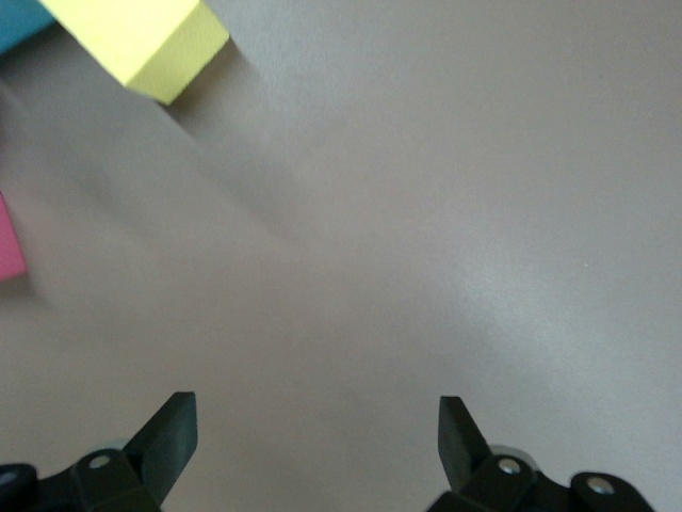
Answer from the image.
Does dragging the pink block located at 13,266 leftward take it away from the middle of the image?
yes
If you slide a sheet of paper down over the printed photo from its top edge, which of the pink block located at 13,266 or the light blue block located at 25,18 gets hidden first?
the light blue block
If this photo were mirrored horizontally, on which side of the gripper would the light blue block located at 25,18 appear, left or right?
right
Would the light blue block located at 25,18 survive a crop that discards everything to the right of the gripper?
yes
